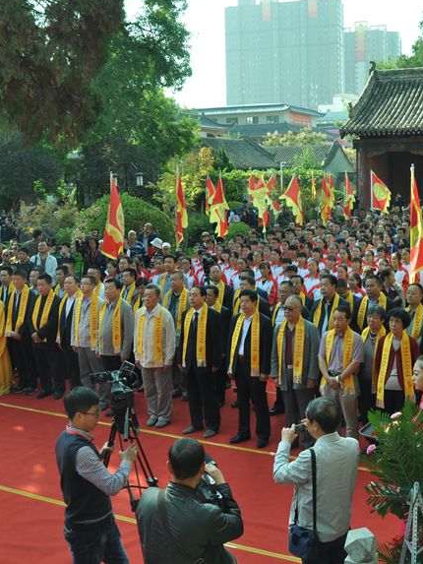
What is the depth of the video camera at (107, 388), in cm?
504.7
